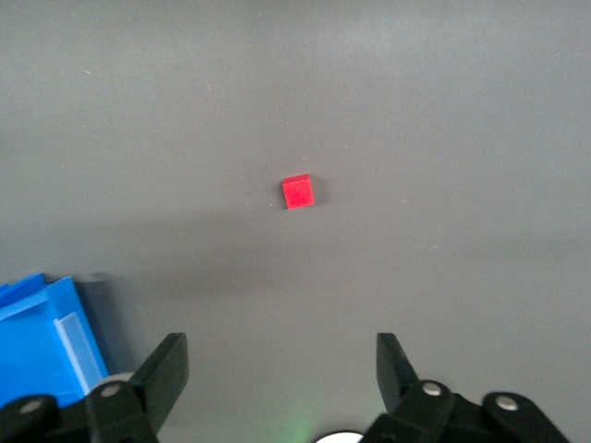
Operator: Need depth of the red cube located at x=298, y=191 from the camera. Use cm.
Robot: Depth: 47.1 centimeters.
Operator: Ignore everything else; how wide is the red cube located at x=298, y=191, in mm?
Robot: Somewhere near 36 millimeters.
